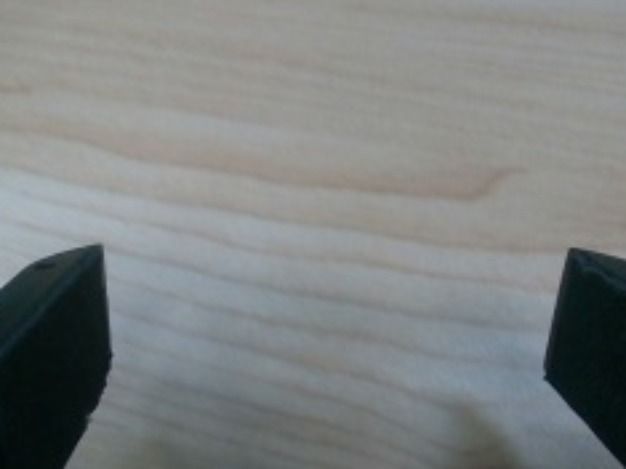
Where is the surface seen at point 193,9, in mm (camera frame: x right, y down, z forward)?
(-39, -72, 186)

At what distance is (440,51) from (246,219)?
0.08m

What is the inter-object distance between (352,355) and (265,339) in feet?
0.06

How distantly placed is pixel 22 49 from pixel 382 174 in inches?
4.55

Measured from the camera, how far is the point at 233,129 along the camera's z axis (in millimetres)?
157

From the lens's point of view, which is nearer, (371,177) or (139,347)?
(139,347)

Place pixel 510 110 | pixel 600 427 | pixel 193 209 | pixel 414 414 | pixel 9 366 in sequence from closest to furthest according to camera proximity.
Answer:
pixel 9 366, pixel 600 427, pixel 414 414, pixel 193 209, pixel 510 110

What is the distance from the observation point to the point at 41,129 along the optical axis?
154 mm

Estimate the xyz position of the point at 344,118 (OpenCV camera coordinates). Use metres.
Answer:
(0.008, -0.032, 0.162)

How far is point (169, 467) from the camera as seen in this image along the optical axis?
0.356 feet

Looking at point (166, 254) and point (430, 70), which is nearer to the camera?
point (166, 254)

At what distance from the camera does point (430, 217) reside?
5.70 inches

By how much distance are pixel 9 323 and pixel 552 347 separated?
0.270ft

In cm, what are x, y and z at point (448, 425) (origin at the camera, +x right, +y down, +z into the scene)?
(2.7, 3.8, 11.7)

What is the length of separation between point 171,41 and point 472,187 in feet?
0.33

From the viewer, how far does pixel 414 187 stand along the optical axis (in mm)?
150

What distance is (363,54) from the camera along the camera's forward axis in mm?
177

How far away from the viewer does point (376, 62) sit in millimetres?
175

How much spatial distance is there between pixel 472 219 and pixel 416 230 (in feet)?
0.05

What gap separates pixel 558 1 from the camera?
7.73 inches

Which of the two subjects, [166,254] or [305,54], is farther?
[305,54]

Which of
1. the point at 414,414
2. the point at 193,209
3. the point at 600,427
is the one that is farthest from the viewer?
the point at 193,209

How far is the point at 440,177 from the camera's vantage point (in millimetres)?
152
